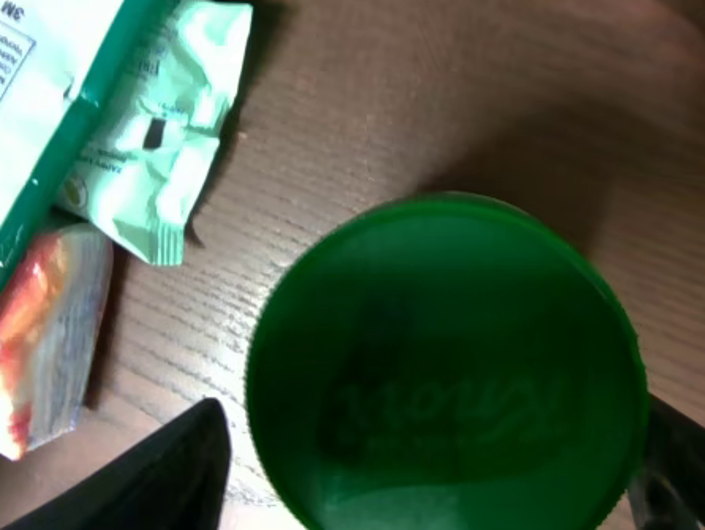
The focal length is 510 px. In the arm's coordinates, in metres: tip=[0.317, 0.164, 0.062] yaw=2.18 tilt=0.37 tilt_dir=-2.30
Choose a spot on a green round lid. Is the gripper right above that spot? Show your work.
Green round lid: at (446, 397)
Spot straight below the gripper: (411, 441)
Offset right in the image ≈ 0.006 m
Offset up in the image ≈ 0.014 m
Image right, in the arm's axes = (cos(yaw), sin(yaw)) = (cos(2.18), sin(2.18)) = (-0.572, 0.820)
Image up, in the arm's axes = (-sin(yaw), cos(yaw)) = (-0.820, -0.572)
Move = offset right × image right + offset up × image up = 0.006 × (-0.572, 0.820) + 0.014 × (-0.820, -0.572) = (-0.015, -0.003) m
New position = tip + move = (0.317, 0.164) + (-0.015, -0.003) = (0.302, 0.161) m
Distance to move = √((-0.015)² + (-0.003)²) = 0.015 m
Lined up (within 0.02 m)? 0.015 < 0.02, so yes
